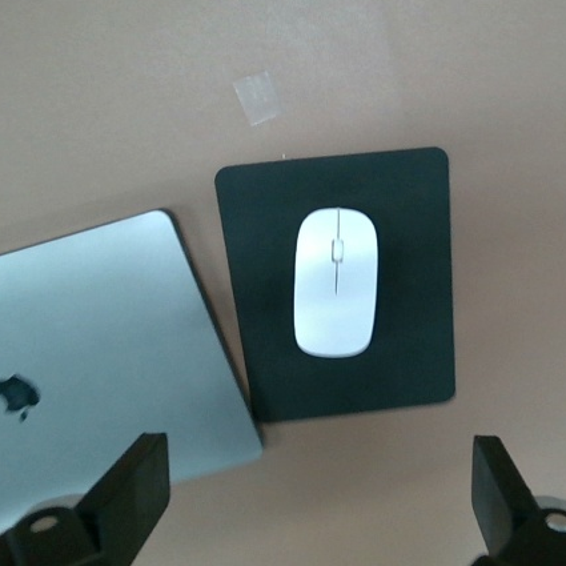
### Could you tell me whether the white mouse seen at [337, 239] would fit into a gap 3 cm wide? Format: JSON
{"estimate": false}

